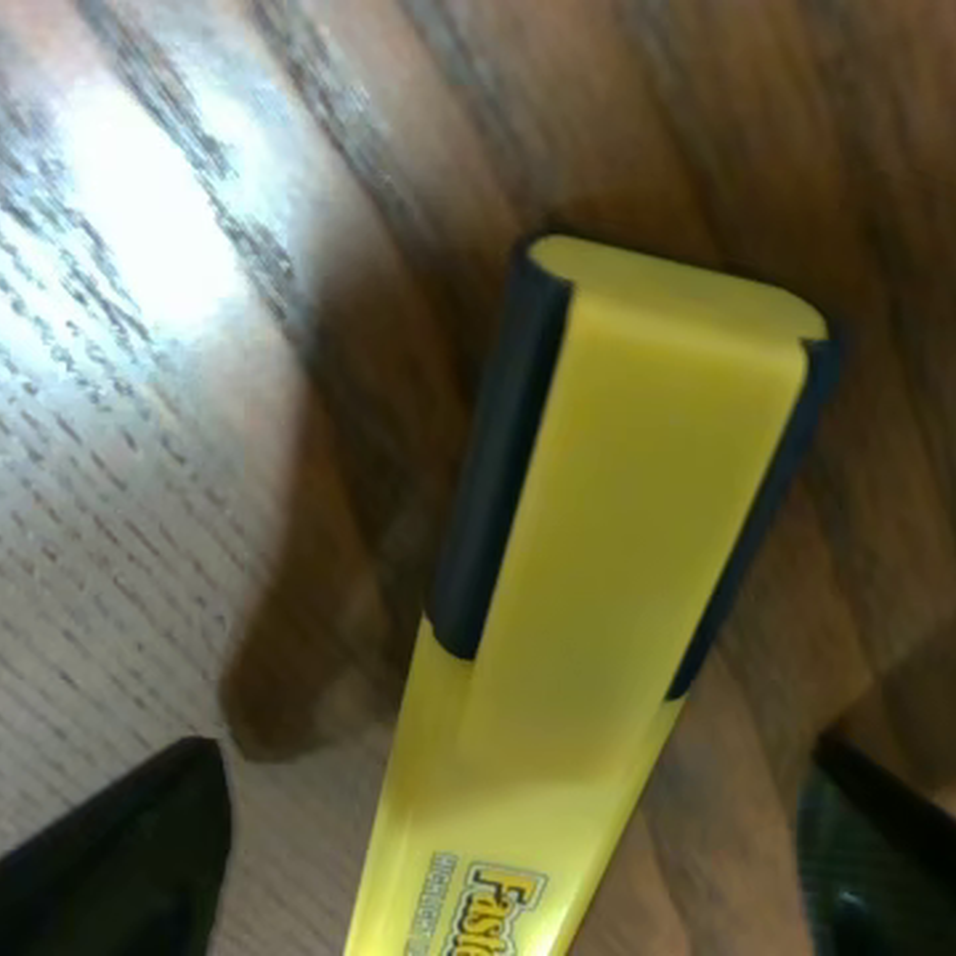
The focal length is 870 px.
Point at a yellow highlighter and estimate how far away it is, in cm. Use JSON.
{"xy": [662, 370], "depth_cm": 5.6}
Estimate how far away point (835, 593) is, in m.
0.082
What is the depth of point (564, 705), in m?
0.072
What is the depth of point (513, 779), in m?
0.077
